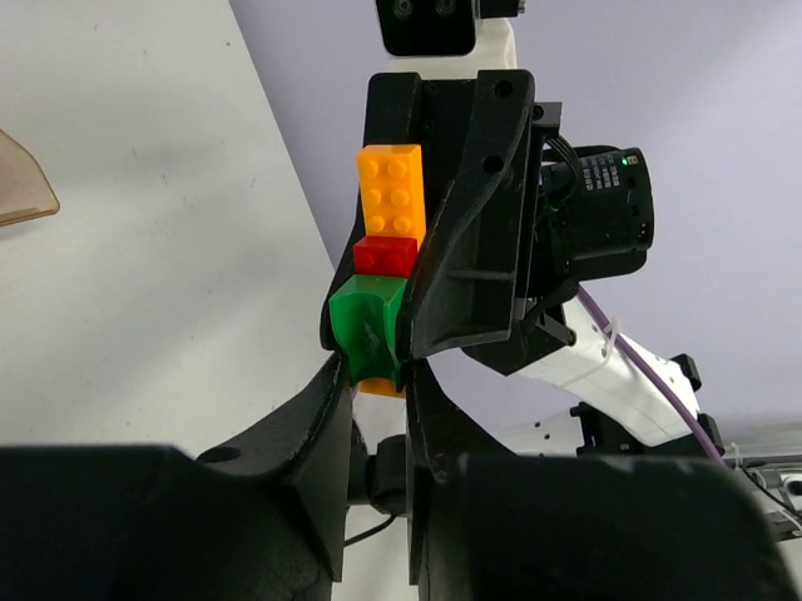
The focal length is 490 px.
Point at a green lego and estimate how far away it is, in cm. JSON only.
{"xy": [364, 307], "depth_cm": 12.7}
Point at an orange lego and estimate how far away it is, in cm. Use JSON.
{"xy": [391, 168], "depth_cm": 12.8}
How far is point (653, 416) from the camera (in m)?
0.400
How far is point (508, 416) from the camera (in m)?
0.895
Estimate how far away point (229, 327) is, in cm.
53.8
